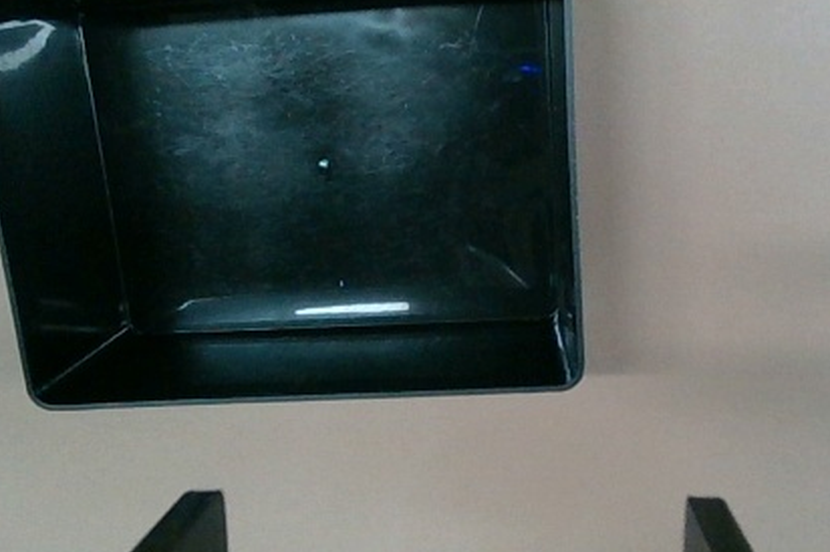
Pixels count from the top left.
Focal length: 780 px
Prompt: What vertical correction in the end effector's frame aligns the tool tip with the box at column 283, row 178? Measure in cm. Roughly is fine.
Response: up: 5

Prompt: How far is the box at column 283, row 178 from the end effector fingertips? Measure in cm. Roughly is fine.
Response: 40

